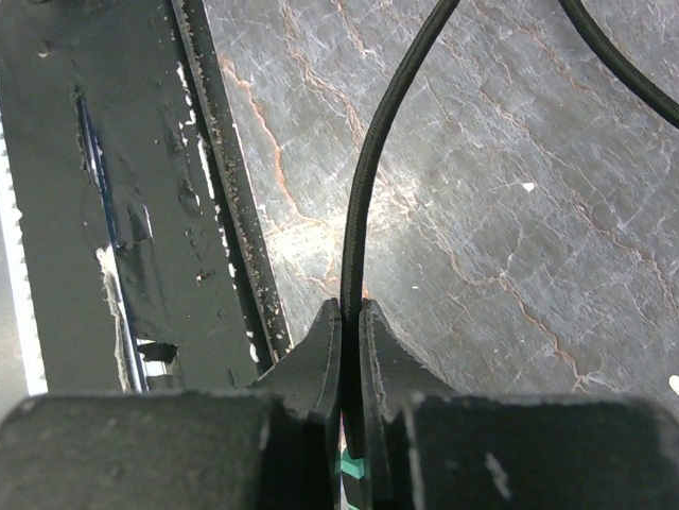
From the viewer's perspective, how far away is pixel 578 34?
20.2 cm

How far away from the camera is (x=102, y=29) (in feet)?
0.872

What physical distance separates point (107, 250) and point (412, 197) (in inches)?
6.30

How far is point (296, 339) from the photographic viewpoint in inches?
8.45

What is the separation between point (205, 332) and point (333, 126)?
0.118 metres

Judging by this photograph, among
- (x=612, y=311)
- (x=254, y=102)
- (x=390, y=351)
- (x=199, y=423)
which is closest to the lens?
(x=199, y=423)

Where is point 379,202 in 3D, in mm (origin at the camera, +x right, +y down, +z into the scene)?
(19, -25, 214)

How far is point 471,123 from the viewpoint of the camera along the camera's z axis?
0.684 ft

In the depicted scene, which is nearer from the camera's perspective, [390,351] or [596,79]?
[390,351]

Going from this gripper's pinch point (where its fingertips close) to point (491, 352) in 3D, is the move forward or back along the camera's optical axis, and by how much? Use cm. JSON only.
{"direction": "forward", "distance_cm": 4.3}

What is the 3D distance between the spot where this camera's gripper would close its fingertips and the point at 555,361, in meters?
0.096

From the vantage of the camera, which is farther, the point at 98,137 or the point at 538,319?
the point at 98,137

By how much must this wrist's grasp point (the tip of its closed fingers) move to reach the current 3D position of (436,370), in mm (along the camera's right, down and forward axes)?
(38, 32, 48)

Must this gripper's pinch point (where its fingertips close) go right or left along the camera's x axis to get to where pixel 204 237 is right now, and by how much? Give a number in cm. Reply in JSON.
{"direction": "left", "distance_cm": 7.3}

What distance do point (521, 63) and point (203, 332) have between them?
19.7 centimetres

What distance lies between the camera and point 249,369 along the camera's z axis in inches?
8.57

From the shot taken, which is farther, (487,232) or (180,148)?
(180,148)

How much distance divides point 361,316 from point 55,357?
0.642 feet

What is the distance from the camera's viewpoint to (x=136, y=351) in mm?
231

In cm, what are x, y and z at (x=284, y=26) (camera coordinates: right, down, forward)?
(-2.8, -12.0, 24.0)

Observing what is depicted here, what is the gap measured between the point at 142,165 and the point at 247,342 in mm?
112

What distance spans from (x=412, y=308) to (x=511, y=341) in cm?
4.4

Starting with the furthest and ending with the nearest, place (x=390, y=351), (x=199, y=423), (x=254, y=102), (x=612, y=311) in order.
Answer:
(x=254, y=102) > (x=612, y=311) > (x=390, y=351) > (x=199, y=423)

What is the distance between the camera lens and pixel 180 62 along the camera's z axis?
252mm

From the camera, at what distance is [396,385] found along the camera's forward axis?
8.0cm

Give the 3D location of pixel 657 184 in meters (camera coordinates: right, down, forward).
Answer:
(0.133, -0.030, 0.185)

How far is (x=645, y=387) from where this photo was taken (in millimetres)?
176
